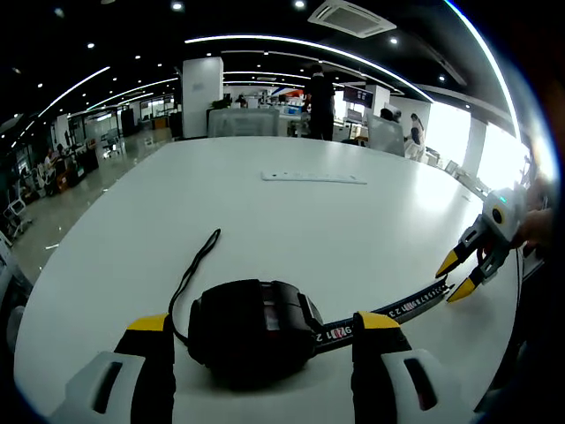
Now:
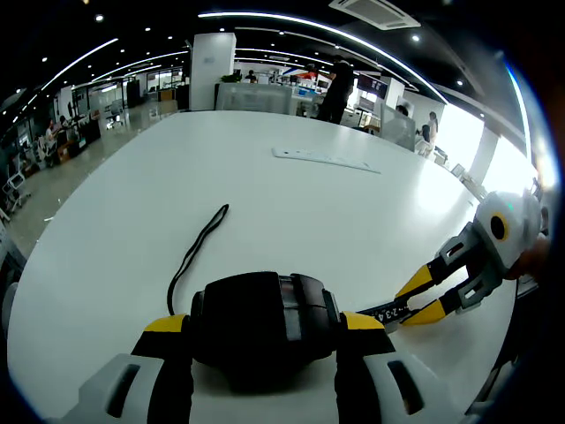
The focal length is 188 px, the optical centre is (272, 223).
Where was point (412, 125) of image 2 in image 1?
[400, 130]
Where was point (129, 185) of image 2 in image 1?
[129, 214]
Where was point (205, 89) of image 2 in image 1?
[197, 115]
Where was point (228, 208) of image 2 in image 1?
[220, 232]
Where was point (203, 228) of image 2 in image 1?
[198, 252]
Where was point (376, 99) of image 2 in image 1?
[363, 109]
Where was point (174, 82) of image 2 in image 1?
[166, 110]
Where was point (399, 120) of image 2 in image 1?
[387, 127]
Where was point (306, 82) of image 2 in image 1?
[295, 100]
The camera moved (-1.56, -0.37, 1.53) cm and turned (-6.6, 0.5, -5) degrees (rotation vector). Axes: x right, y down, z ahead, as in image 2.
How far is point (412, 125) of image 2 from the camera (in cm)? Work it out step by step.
Match in image 1: (400, 130)
Lens distortion: too large to triangulate
Depth ≈ 105.3 cm
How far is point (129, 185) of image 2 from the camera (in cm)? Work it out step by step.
Match in image 1: (129, 214)
Lens distortion: too large to triangulate
Depth ≈ 25.6 cm
